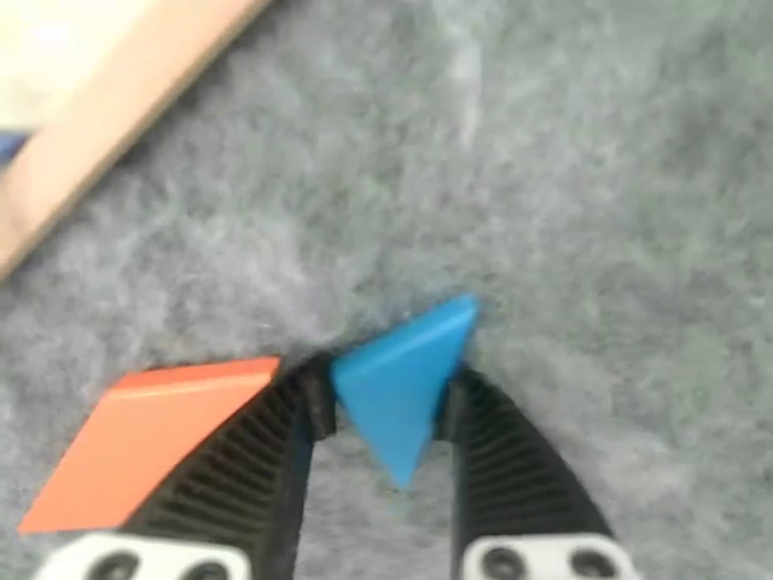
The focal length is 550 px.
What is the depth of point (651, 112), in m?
0.105
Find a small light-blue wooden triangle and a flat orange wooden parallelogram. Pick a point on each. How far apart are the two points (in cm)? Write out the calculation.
Small light-blue wooden triangle: at (404, 349), depth ~ 11.5 cm
Flat orange wooden parallelogram: at (145, 435), depth ~ 12.1 cm
Offset in the image plane ~ 6.0 cm
Depth offset = 12.1 - 11.5 = 0.6 cm
Total distance = sqrt(offset in the image plane**2 + depth offset**2) = sqrt(6.0**2 + 0.6**2) = 6.0 cm
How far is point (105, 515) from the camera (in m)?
0.127
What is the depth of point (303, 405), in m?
0.111
